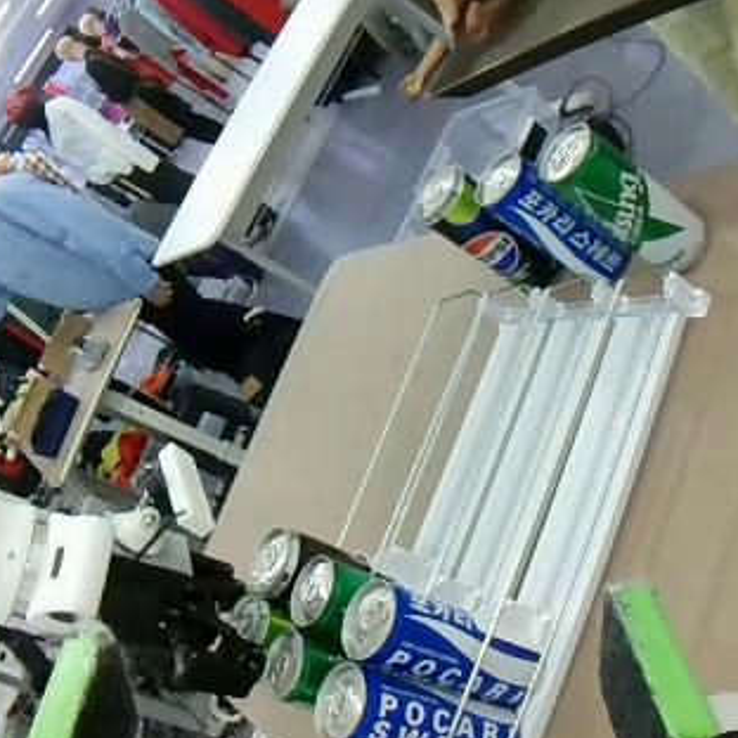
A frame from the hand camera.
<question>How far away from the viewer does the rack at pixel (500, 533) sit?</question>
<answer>664 millimeters</answer>
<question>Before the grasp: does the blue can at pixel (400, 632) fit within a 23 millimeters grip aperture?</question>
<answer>no</answer>
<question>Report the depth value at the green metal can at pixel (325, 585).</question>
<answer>571 millimeters</answer>
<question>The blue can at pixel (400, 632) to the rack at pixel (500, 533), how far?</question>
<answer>187 millimeters</answer>
